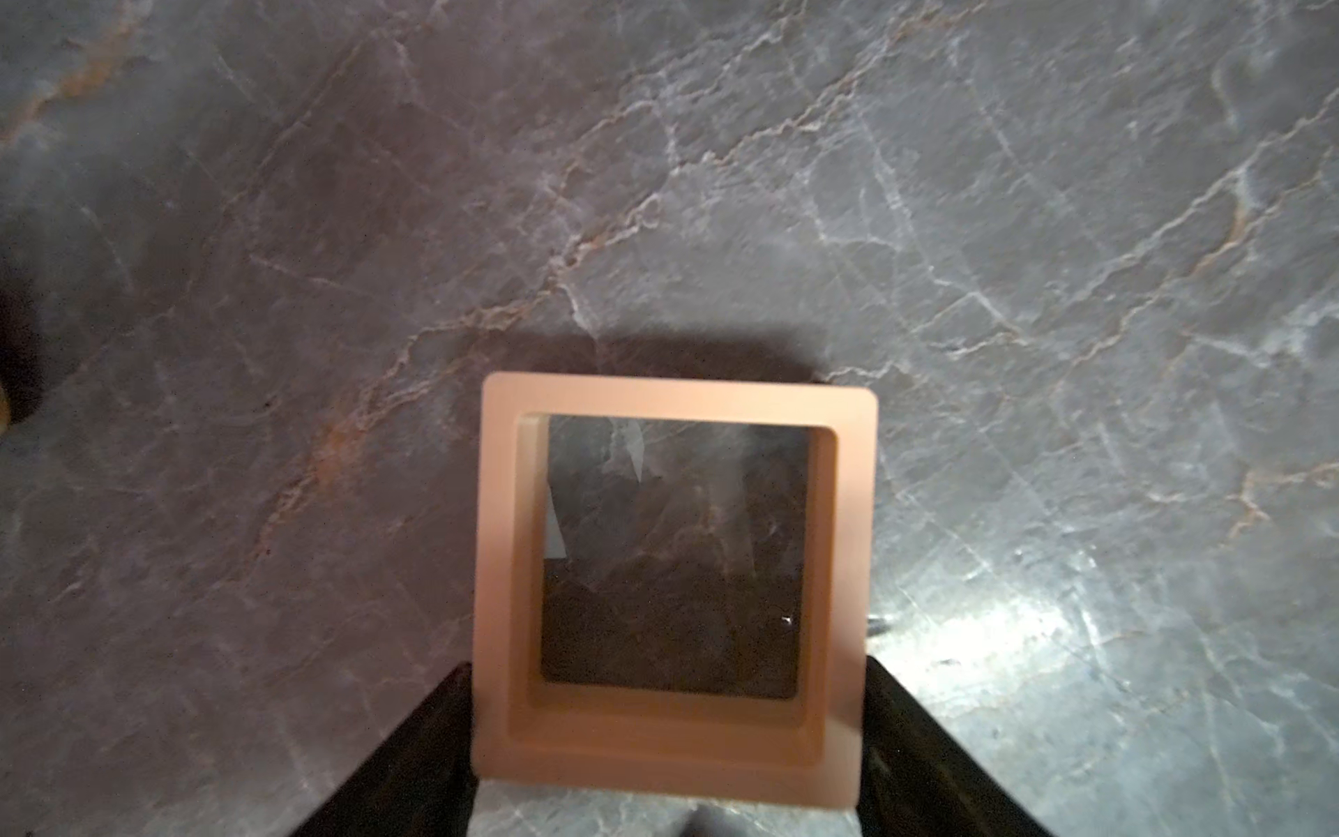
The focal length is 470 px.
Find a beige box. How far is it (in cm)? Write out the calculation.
Location: (527, 727)
Opposite edges: (475, 580), (867, 597)
Size in pixels = √((867 − 475)² + (597 − 580)²) = 392 px
Physical size ≈ 6.9 cm
Distance from the camera = focal length × physical size ÷ size in pixels = 470 × 6.9 ÷ 392 = 8.3 cm
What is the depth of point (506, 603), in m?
0.09
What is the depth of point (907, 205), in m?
0.10
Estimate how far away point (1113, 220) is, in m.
0.10
